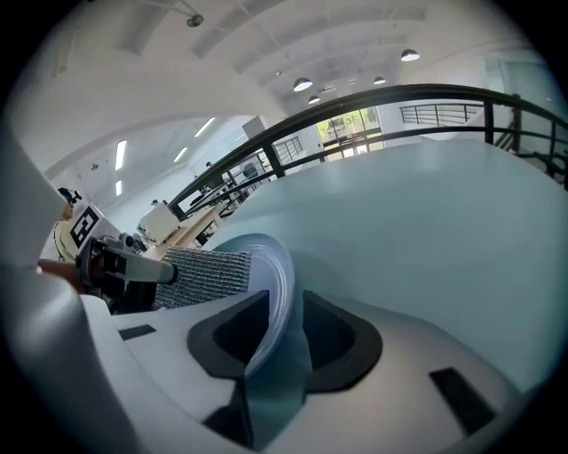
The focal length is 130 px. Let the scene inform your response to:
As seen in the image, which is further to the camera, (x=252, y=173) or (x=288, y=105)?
(x=288, y=105)

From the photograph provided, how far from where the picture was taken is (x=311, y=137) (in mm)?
5892

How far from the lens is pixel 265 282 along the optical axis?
161mm

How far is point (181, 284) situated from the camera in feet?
0.43

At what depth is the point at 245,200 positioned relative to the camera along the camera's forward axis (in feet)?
2.02

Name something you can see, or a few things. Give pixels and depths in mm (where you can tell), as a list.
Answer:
- scrubber [204, 277]: 140 mm
- plate [271, 285]

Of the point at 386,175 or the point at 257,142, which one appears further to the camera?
the point at 257,142

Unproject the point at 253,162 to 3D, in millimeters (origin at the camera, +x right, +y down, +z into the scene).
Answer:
(-914, -1794, 3475)

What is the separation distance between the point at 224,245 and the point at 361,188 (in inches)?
12.93

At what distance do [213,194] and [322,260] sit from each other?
95.49 inches

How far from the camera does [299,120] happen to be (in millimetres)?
547

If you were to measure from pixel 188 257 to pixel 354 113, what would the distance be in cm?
729.5

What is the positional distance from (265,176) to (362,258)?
2.621 ft

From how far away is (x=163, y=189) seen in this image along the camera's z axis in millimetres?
4237

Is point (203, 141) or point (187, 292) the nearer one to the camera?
point (187, 292)

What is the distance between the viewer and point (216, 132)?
4482 millimetres

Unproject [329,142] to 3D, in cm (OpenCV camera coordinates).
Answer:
(209.5, -409.0, 568.3)

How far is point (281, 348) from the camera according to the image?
4.65 inches
